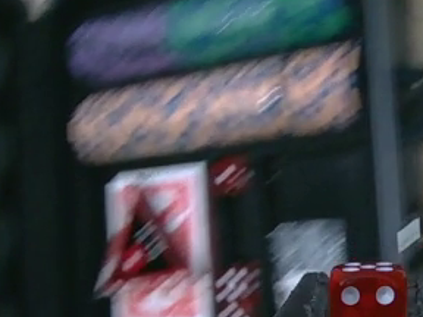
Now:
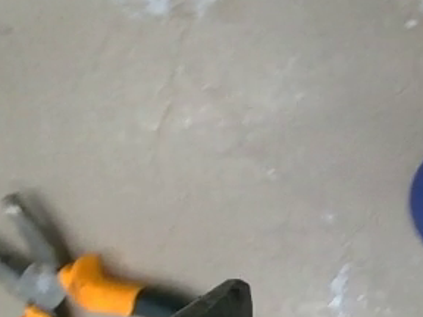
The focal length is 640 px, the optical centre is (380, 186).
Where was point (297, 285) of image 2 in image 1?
out of view
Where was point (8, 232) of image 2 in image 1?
out of view
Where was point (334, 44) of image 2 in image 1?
out of view
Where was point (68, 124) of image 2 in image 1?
out of view
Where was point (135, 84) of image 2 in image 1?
out of view
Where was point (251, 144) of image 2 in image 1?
out of view
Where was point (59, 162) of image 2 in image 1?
out of view
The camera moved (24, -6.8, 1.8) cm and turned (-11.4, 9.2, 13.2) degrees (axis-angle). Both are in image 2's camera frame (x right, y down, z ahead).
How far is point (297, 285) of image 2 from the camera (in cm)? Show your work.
Same point in image 1: out of view, so can't triangulate
Estimated depth ≈ 25.5 cm
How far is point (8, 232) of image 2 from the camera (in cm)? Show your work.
Same point in image 1: out of view, so can't triangulate
Estimated depth ≈ 28.2 cm
